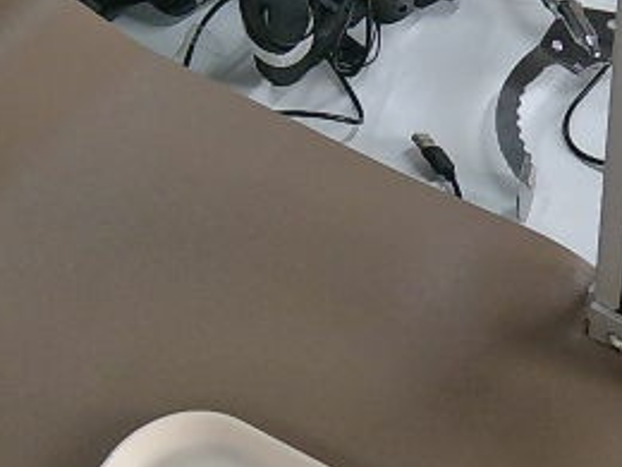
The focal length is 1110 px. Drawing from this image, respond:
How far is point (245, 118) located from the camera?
1.704ft

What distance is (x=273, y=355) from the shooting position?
442 millimetres

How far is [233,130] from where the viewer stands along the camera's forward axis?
516 millimetres

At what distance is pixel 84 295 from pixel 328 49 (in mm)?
246

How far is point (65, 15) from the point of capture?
575mm

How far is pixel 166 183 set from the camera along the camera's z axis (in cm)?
50.4

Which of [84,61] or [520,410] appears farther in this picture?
[84,61]

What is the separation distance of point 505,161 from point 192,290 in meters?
0.220

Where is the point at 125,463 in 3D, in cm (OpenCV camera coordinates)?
(-6.8, 8.5, 41.6)

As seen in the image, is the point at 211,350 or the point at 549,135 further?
the point at 549,135

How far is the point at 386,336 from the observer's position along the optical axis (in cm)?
43.7

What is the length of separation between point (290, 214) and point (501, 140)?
175 mm

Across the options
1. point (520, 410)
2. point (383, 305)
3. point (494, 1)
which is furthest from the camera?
point (494, 1)

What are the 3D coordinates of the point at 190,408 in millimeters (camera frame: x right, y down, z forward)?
(-46, 68, 435)

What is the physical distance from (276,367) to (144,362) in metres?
0.054

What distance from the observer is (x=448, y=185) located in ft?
1.992

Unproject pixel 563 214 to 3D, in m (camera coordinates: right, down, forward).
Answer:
(0.135, -0.011, 0.582)

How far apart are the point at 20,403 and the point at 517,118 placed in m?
0.312

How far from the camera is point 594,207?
585 millimetres

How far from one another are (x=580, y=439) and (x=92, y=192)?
24.3cm

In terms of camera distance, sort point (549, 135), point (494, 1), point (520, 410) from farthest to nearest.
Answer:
point (494, 1) > point (549, 135) > point (520, 410)

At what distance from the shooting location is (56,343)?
0.464 m
